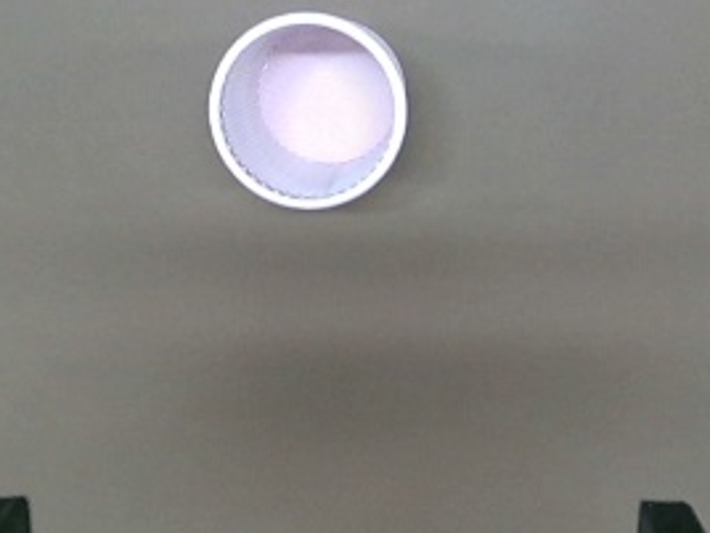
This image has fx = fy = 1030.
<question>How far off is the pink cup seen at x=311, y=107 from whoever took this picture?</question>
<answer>54.9 cm</answer>
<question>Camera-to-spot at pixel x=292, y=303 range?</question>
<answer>59.0 cm</answer>
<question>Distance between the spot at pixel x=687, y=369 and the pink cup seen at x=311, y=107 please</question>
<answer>25.8 cm</answer>
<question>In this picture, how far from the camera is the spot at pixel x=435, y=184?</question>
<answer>56.5 cm</answer>
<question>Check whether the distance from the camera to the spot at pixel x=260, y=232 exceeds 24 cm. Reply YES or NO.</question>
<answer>YES</answer>
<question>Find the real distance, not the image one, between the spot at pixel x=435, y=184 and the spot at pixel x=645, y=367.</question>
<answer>15.8 cm</answer>
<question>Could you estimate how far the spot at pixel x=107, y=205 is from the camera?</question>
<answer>58.2 cm</answer>
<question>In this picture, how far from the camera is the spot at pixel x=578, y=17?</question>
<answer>53.5 cm</answer>
